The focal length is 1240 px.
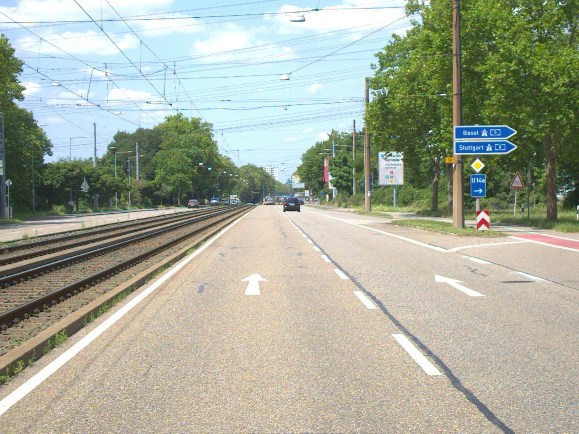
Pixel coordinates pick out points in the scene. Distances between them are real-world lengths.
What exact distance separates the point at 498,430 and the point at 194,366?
360 centimetres

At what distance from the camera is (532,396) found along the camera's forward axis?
9.63 meters

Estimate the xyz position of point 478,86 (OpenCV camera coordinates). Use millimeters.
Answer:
(8453, -5809, 55607)

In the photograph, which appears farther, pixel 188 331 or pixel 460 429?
pixel 188 331

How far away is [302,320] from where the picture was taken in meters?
15.0

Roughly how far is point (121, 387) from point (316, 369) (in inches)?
75.7

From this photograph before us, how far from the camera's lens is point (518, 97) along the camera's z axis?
172 ft

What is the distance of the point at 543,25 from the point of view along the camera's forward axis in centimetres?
5442

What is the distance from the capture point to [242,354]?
39.0 ft

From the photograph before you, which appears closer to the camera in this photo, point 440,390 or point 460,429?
point 460,429

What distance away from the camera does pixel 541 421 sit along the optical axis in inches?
336

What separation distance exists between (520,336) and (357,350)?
2.34m

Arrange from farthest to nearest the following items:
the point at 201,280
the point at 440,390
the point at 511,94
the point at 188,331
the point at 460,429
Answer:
the point at 511,94, the point at 201,280, the point at 188,331, the point at 440,390, the point at 460,429

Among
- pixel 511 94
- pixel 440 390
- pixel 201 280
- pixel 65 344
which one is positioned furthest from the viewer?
pixel 511 94

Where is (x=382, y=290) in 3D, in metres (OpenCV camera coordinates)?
(1.49, 1.18, 19.93)

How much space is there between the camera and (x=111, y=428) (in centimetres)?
810

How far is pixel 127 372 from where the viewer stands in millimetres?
10600

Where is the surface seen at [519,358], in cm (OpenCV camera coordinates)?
(221, 135, 1191)

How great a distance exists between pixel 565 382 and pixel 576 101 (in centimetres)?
4374

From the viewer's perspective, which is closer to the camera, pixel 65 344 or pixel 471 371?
pixel 471 371

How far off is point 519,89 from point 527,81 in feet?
5.84

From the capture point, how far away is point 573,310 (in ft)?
55.5

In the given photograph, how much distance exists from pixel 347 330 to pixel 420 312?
8.16 ft
